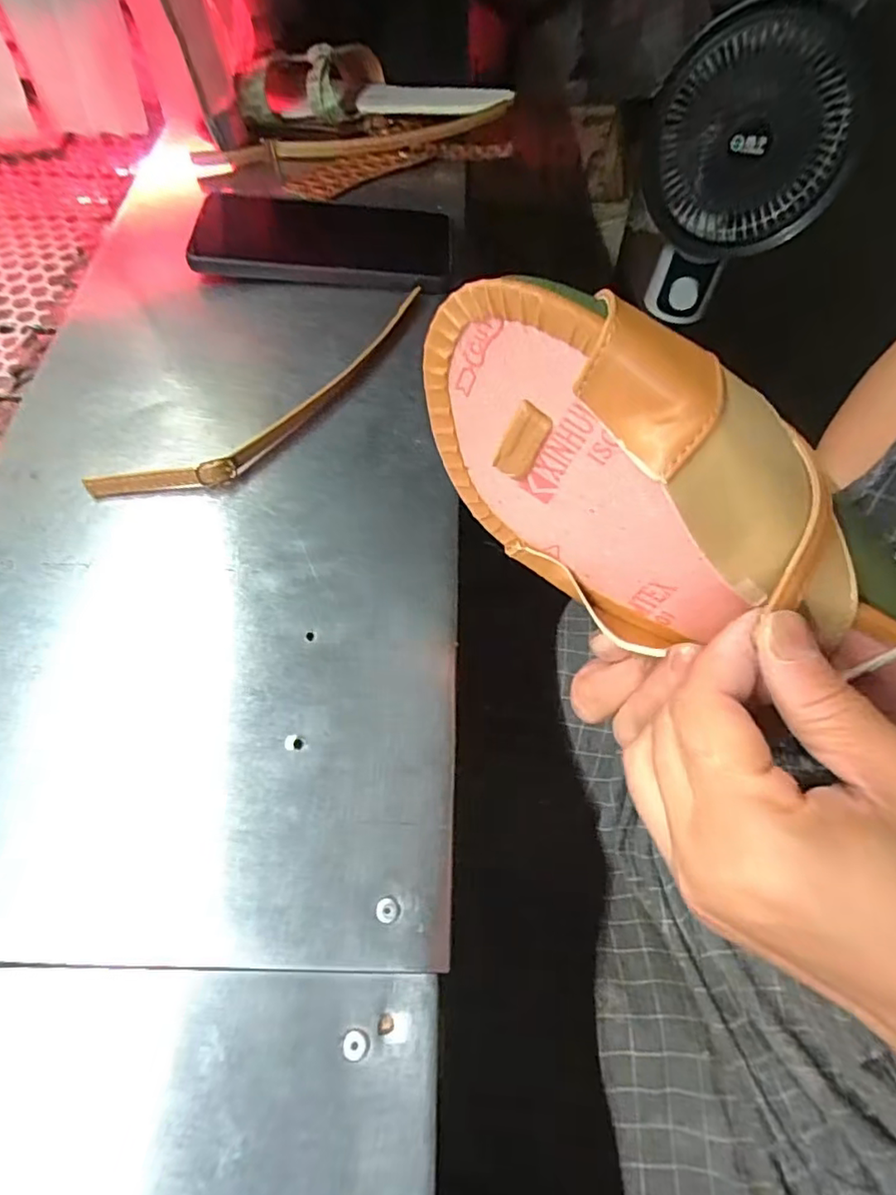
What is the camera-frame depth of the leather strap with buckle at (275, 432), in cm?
31.3
